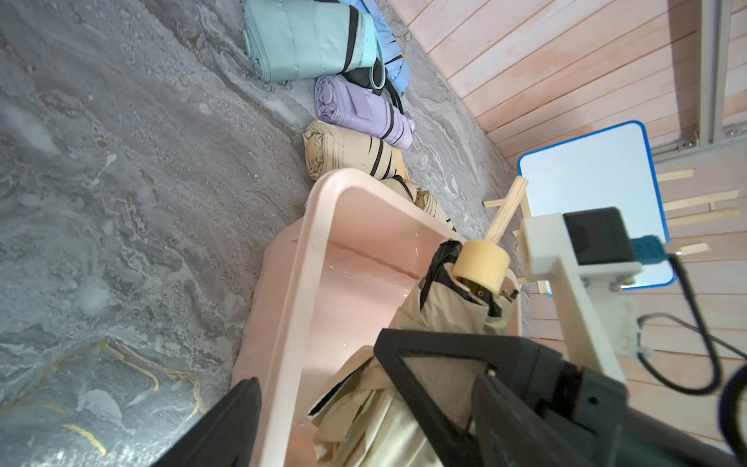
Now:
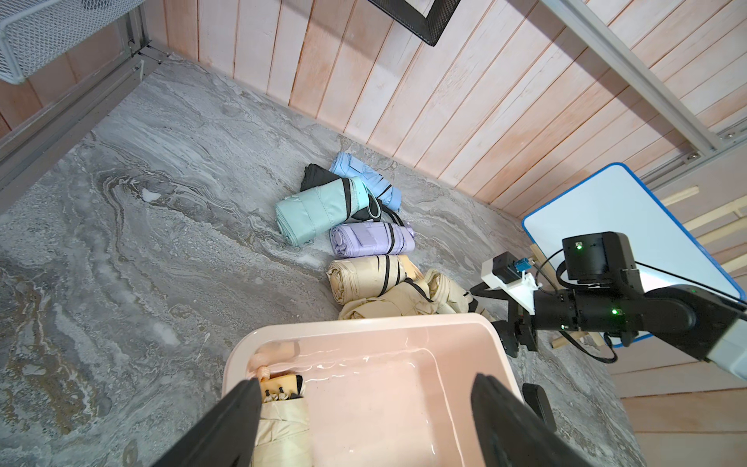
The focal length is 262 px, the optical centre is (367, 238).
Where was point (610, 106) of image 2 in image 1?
[659, 54]
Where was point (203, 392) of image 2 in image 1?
[100, 233]
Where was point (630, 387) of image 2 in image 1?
[539, 329]
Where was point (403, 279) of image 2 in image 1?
[392, 175]
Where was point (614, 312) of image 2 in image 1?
moved
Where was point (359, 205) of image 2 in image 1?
[363, 59]
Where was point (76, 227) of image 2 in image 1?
out of view
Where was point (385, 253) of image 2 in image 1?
[380, 137]
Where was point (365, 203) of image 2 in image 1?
[370, 61]
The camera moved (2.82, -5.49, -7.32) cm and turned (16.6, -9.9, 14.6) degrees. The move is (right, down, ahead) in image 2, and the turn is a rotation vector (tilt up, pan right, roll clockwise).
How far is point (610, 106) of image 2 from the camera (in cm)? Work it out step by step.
Match in image 1: (659, 54)
Lens distortion: small, but non-square pixels can throw off triangulation
Estimated depth ≈ 56.8 cm
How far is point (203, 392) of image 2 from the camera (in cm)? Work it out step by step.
Match in image 1: (100, 233)
Lens distortion: small, but non-square pixels can throw off triangulation
Estimated depth ≈ 27.9 cm
